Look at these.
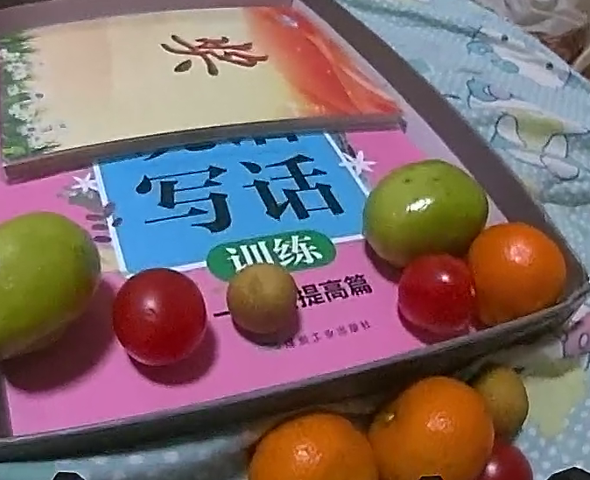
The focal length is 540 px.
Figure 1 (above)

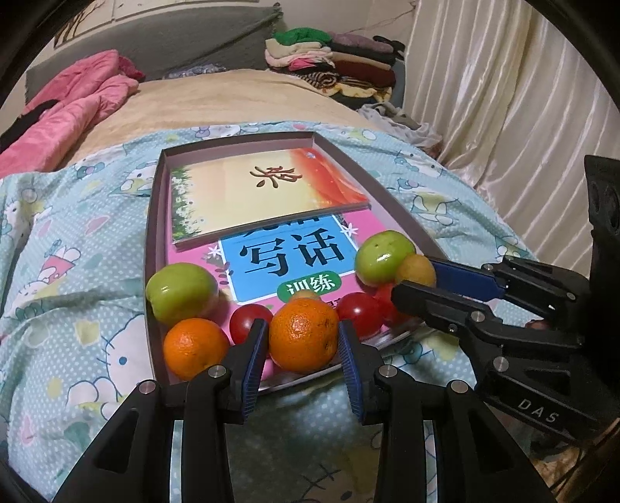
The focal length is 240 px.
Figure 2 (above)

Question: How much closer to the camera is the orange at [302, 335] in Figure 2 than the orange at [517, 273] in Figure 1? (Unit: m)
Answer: 0.07 m.

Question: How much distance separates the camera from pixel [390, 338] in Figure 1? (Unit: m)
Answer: 0.19 m.

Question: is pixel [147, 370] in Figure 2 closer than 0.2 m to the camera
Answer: Yes.

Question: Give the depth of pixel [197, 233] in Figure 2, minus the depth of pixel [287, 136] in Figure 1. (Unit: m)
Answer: -0.08 m.

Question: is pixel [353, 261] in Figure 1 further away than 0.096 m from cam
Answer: Yes.

